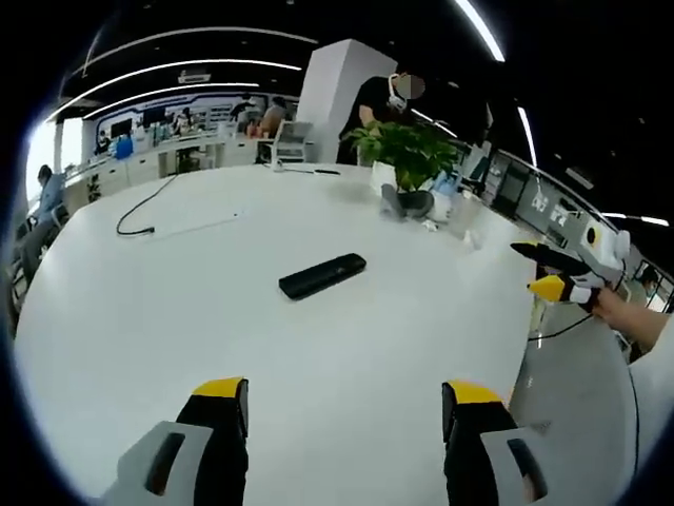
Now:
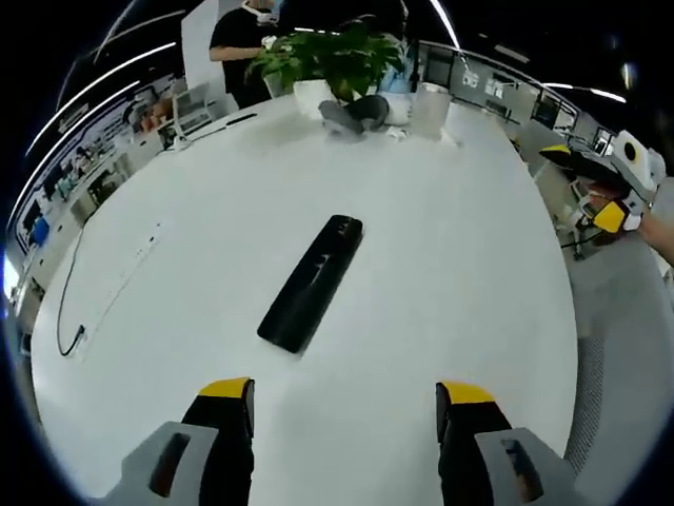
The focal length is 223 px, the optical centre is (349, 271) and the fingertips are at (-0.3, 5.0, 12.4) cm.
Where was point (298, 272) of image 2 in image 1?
[322, 266]
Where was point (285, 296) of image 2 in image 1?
[308, 273]
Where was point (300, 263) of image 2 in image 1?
[326, 262]
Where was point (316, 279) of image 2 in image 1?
[330, 276]
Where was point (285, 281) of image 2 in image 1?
[313, 266]
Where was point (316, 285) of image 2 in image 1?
[328, 278]
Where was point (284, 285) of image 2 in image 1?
[311, 267]
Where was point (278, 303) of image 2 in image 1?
[301, 274]
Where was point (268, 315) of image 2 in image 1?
[290, 276]
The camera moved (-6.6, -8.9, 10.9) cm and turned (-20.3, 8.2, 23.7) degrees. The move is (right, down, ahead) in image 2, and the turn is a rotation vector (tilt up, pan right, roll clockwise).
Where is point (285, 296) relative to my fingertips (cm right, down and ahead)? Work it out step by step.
Match in image 1: (308, 273)
Lens distortion: small
Corrected for the turn = (308, 273) rotated by (20.3, -8.2, -23.7) degrees = (259, 217)
Parallax in y = 217 - 296 = -79 px
Pixels from centre = 217 - 271 = -54 px
Depth = (focal length * move down - pixels from centre * move ahead) / parallax = (223 * (-8.9) - (-54) * 10.9) / (-79) = (-1984.7 - (-588.6)) / (-79) = -1396.1 / (-79) = 17.7 cm
Right of the camera = (x - centre x) * depth / focal length = (285 - 349) * 17.7 / 223 = -5.1 cm
Down from the camera = (y - centre y) * depth / focal length = (296 - 271) * 17.7 / 223 = 2.0 cm
From the fingertips = (right, down, depth) - fingertips = (-5.1, 2.0, 17.7) - (-0.3, 5.0, 12.4) = (-4.8, -3.0, 5.3) cm
If I closed now, would that point be between the fingertips? no
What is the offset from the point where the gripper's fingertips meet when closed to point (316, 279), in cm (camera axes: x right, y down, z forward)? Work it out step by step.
Match in image 1: (330, 276)
Lens distortion: small
Corrected for the turn = (330, 276) rotated by (20.3, -8.2, -23.7) degrees = (283, 211)
Parallax in y = 211 - 279 = -68 px
Pixels from centre = 211 - 271 = -60 px
Depth = (focal length * move down - pixels from centre * move ahead) / parallax = (223 * (-8.9) - (-60) * 10.9) / (-68) = (-1984.7 - (-654)) / (-68) = -1330.7 / (-68) = 19.6 cm
Right of the camera = (x - centre x) * depth / focal length = (316 - 349) * 19.6 / 223 = -2.9 cm
Down from the camera = (y - centre y) * depth / focal length = (279 - 271) * 19.6 / 223 = 0.7 cm
From the fingertips = (right, down, depth) - fingertips = (-2.9, 0.7, 19.6) - (-0.3, 5.0, 12.4) = (-2.6, -4.3, 7.2) cm
If I closed now, would that point be between the fingertips? no
